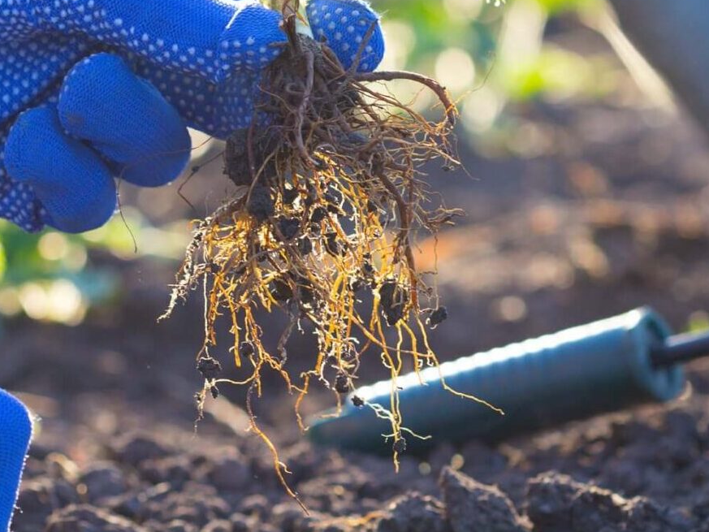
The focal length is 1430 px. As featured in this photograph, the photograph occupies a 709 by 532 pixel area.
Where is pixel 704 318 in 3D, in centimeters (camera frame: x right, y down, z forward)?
(79, 12, 322)

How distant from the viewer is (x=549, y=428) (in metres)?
2.21

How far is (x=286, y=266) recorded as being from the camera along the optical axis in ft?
5.74

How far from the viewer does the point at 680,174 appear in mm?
4566

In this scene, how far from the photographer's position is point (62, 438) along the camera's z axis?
2446 mm

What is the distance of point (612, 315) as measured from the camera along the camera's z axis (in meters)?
3.34

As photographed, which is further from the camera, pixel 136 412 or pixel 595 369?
pixel 136 412

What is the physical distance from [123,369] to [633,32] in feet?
4.26

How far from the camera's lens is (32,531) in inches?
76.8

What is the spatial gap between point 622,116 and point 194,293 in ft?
7.74

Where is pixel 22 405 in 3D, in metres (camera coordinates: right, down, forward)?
(-0.34, 0.14, 1.50)

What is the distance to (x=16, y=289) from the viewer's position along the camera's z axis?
10.6 ft

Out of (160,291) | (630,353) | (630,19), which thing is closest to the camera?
(630,353)

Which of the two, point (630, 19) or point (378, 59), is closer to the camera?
point (378, 59)

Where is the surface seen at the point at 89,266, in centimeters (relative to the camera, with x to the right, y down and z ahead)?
(-67, 0, 367)

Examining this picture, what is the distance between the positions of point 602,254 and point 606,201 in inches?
29.1

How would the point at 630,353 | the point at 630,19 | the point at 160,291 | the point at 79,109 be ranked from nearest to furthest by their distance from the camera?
the point at 79,109
the point at 630,353
the point at 630,19
the point at 160,291

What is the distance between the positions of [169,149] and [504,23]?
3.54 m

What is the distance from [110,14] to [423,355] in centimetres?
146

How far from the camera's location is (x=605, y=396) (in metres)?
2.18

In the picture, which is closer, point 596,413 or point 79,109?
point 79,109

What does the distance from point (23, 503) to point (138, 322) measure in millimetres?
1405

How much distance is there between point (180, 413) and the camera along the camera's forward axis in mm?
2928
